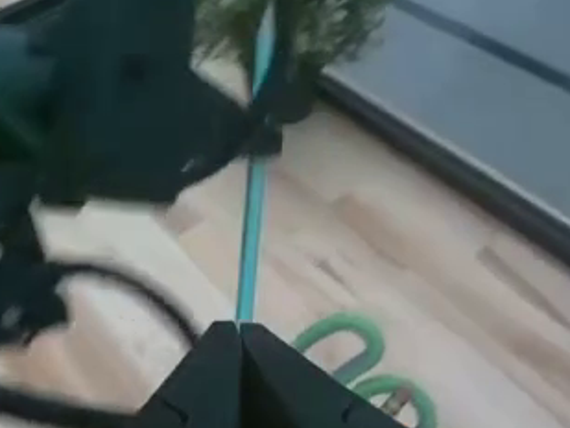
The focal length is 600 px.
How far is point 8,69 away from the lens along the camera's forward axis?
0.181 meters

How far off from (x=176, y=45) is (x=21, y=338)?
11.0cm

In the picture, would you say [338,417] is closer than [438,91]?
Yes

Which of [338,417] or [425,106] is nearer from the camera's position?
[338,417]

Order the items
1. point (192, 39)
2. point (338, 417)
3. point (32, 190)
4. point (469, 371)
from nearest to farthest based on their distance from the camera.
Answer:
point (338, 417)
point (192, 39)
point (32, 190)
point (469, 371)

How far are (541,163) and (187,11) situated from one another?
183.7 centimetres

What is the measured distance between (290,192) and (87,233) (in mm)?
190

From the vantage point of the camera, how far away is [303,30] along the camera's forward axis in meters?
0.492

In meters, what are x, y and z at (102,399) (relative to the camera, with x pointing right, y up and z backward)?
(-0.135, -0.137, -0.421)

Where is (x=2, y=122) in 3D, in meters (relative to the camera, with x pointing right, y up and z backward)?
(-0.089, 0.029, -0.178)

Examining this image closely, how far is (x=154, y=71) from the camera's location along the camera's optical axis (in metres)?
0.145

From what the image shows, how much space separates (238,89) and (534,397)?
0.407 metres

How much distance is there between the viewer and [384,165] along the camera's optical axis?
0.591m

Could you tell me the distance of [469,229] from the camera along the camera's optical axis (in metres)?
0.541

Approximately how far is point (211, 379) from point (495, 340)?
0.432 metres

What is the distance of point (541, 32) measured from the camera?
226.1 centimetres

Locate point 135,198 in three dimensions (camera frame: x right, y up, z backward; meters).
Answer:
(-0.038, 0.004, -0.149)

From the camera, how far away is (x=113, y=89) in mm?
141

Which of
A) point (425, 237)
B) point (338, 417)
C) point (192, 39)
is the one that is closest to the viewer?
point (338, 417)

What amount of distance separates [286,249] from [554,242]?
8.39 inches

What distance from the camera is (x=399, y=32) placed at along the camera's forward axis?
2253 mm

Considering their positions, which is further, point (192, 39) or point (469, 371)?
point (469, 371)

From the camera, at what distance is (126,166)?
0.146m
